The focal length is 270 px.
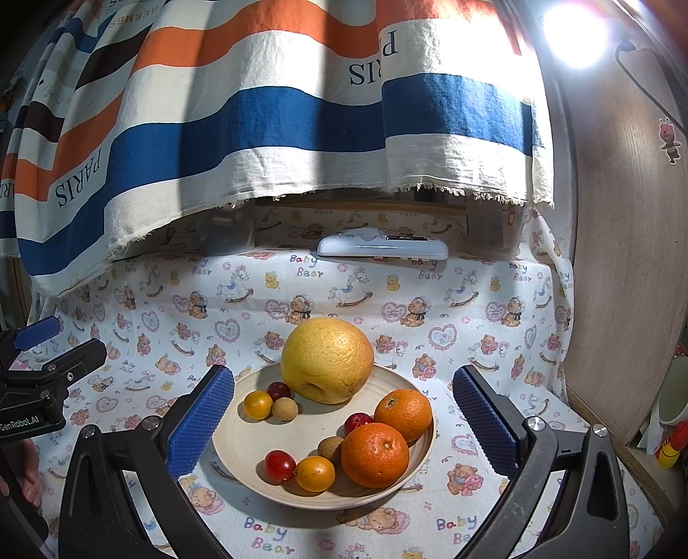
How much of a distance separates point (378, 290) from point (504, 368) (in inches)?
7.45

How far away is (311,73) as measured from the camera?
0.21m

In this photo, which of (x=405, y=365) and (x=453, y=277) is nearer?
(x=453, y=277)

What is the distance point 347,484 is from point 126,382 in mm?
305

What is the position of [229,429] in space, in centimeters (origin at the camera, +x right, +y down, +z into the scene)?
(-10.2, 12.4, 19.6)

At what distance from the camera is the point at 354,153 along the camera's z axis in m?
0.30

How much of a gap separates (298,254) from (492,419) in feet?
0.84

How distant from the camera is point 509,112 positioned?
174 millimetres

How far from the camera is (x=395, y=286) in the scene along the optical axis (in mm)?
287

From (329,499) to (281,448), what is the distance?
6.7 cm

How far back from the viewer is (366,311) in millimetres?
297

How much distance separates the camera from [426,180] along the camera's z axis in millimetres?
212

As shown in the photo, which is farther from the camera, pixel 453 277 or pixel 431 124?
pixel 453 277

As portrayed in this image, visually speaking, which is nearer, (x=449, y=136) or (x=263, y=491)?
(x=263, y=491)

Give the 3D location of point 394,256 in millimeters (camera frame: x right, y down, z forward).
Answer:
(52, -35, 271)

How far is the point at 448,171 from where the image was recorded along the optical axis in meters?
0.20

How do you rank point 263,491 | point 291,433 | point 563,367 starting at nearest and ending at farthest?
point 263,491
point 291,433
point 563,367

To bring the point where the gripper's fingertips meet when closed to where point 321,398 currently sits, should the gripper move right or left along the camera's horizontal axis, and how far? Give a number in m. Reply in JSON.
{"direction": "left", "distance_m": 0.023}

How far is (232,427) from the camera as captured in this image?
0.20 meters

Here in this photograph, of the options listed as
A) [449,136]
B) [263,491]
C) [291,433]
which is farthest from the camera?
[291,433]

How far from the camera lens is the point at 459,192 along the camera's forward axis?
0.669ft

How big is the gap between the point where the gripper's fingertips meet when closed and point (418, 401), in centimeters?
10.6

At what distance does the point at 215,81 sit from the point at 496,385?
48.6cm

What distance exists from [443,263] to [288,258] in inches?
6.83

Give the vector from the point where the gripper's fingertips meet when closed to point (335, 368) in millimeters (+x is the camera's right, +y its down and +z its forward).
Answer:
(-9, 31, 92)

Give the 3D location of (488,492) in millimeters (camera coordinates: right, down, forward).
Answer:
(113, 159, 138)

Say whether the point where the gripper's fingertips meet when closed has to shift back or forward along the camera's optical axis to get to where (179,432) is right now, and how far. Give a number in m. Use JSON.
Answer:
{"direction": "back", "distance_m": 0.071}
